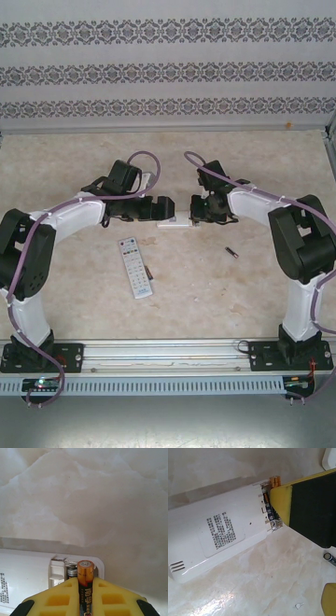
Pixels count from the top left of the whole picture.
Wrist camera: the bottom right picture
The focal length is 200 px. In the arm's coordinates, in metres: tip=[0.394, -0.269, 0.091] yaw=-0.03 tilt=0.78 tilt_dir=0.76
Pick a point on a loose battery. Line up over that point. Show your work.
Loose battery: at (333, 559)
Going straight down, the gripper lands at: (186, 572)
Error right in the image ≈ 0.211 m
Error up in the image ≈ -0.007 m, after correcting for the viewing angle (in raw pixels, the point is above the landing spot)
Image right, in the arm's axes = (cos(yaw), sin(yaw)) = (cos(-0.03), sin(-0.03)) = (1.000, -0.030)
Image up, in the arm's axes = (-sin(yaw), cos(yaw)) = (0.030, 1.000)
Move = error right × image right + error up × image up = 0.211 × (1.000, -0.030) + (-0.007) × (0.030, 1.000) = (0.211, -0.013) m
New position = tip + move = (0.394, -0.269) + (0.211, -0.013) = (0.605, -0.282) m
Distance to move = √(0.211² + (-0.013)²) = 0.211 m
Lined up to begin with (within 0.02 m)? 0.211 ≥ 0.02, so no
